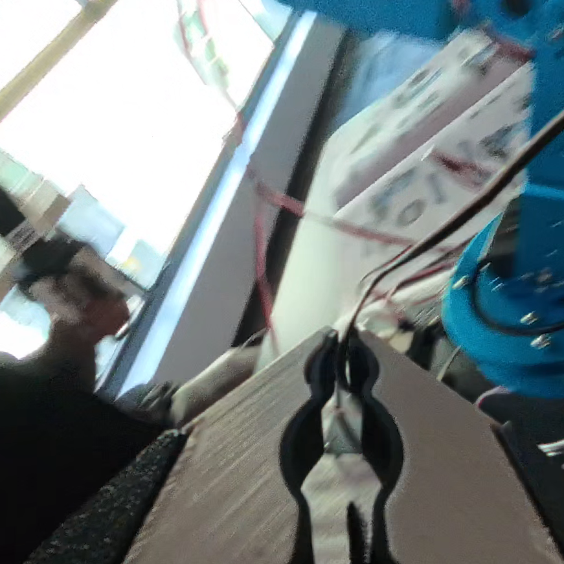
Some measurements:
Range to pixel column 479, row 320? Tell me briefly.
Estimated at 0.25 m.

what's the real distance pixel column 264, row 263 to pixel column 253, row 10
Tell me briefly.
Roughly 2.20 m.

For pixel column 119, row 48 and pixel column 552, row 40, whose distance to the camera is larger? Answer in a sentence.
Pixel column 119, row 48 sits farther back.

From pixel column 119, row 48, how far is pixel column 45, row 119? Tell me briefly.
Roughly 0.70 m.

